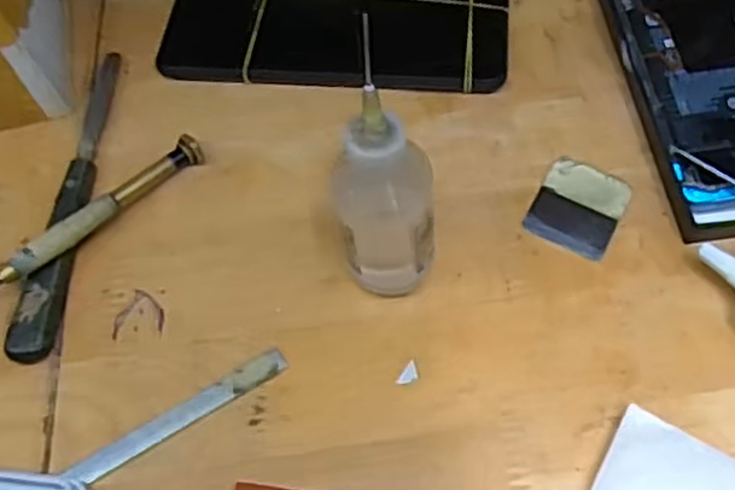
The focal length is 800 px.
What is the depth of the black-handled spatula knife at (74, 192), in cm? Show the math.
Edges: (122, 59), (22, 365)
Actual size across the view ≈ 13.5 cm
Size in the image = √((122 - 22)² + (365 - 59)²) = 322 px
Depth = focal length × actual size / size in the image = 800 × 13.5 / 322 = 33.5 cm
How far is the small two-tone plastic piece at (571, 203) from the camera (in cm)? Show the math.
Edges: (538, 189), (618, 225)
Actual size across the view ≈ 3.6 cm
Size in the image = √((618 - 538)² + (225 - 189)²) = 88 px
Depth = focal length × actual size / size in the image = 800 × 3.6 / 88 = 32.7 cm
